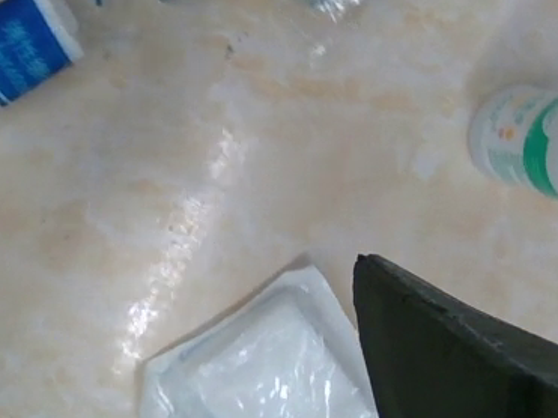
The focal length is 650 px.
[request] how far is the spot at pixel [379, 372] from the spot at pixel [406, 277] in real life
Don't use digits.
[reply] two centimetres
[request] how far is the spot at pixel [300, 360] from the spot at pixel [107, 215] in real life
Don't use digits.
[reply] eleven centimetres
[request] how far is the spot at pixel [545, 62] from the spot at pixel [212, 372] in real life
Don't use digits.
[reply] twenty-one centimetres
[request] Where along the depth axis is the spot at pixel [212, 372], counting from the camera? Don't use digits.
[reply] thirty centimetres
